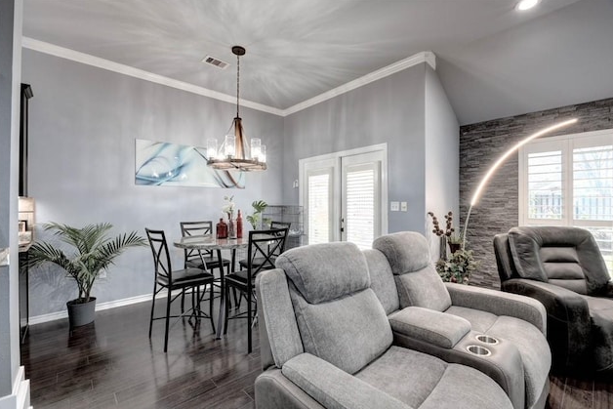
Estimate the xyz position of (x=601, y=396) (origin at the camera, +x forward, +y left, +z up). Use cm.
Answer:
(190, -198, -129)

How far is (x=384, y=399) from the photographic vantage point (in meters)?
0.97

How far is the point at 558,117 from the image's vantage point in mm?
3412

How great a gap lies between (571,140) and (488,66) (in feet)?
4.25

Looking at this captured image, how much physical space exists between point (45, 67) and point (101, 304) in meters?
2.79

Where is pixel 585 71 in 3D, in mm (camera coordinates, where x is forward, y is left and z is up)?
(2975, -2931, 1396)

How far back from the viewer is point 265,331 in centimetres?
131

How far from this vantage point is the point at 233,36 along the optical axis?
3.02m

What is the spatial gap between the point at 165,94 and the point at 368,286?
3.91 meters

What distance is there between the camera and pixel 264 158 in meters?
3.32

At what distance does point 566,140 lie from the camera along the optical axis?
3.35 meters

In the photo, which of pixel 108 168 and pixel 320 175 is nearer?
pixel 108 168

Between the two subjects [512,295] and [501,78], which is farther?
[501,78]

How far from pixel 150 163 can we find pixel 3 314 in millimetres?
2683

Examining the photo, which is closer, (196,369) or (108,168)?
(196,369)

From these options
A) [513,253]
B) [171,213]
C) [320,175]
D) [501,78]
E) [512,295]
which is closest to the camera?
[512,295]

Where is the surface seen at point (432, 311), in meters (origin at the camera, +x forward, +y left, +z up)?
(1.73, -0.77, -0.65)

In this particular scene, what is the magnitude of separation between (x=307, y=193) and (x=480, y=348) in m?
3.83

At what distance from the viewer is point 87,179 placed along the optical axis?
3443mm

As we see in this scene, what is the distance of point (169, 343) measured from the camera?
8.81 feet

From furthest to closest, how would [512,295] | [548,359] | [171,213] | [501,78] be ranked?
[171,213], [501,78], [512,295], [548,359]

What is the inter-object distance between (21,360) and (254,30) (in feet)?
11.9

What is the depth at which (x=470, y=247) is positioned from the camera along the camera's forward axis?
13.5 ft
